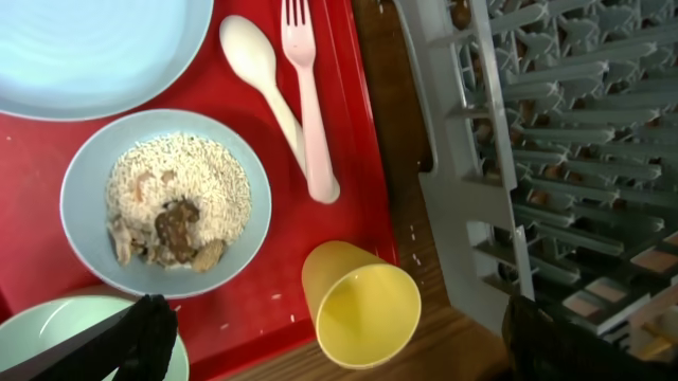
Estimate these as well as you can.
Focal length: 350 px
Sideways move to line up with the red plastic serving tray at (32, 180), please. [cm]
20.1 centimetres to the left

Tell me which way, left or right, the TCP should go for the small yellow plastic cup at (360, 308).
Right

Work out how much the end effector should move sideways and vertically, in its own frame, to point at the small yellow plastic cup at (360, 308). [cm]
1.7 centimetres to the right / 12.6 centimetres down

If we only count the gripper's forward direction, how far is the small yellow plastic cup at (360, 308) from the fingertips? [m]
0.129 metres

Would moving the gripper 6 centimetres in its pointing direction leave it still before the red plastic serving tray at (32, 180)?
Yes

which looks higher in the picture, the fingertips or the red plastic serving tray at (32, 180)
The red plastic serving tray at (32, 180)

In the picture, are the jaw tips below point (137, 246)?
Yes

